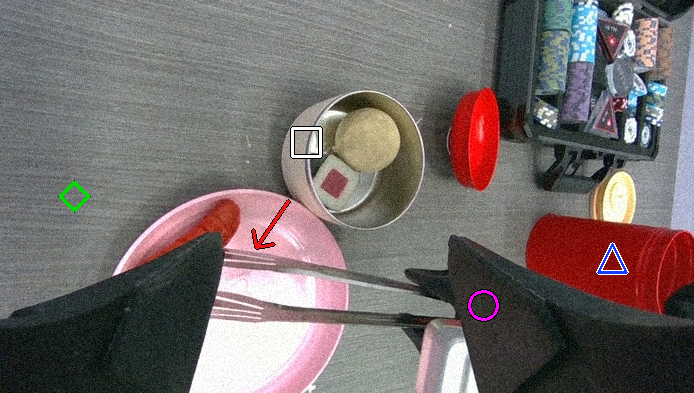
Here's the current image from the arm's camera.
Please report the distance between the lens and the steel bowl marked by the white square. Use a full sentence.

The steel bowl marked by the white square has a depth from the camera of 0.291 m.

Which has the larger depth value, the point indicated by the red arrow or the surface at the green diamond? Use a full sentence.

When the point indicated by the red arrow and the surface at the green diamond are compared by camera distance, the farther is the point indicated by the red arrow.

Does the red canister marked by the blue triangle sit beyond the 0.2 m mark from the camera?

yes

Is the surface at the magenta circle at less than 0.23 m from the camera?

yes

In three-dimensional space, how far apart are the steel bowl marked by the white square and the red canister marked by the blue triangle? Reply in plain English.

Straight-line distance, the steel bowl marked by the white square to the red canister marked by the blue triangle: 0.389 m.

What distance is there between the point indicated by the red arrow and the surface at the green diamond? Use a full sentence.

The distance from the point indicated by the red arrow to the surface at the green diamond is 0.140 m.

